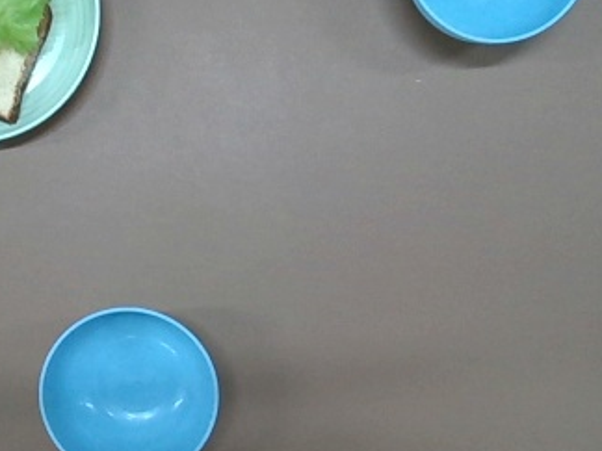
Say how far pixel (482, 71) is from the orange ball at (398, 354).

I don't see the orange ball anywhere in the frame.

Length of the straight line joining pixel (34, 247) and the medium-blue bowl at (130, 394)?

Straight-line distance, pixel (34, 247) to the medium-blue bowl at (130, 394): 6 in.

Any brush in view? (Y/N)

N

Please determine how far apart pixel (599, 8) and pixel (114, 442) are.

As the crow flies, pixel (599, 8) to pixel (114, 442) is 20 in.

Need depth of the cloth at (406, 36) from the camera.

The camera can't see the cloth from here.

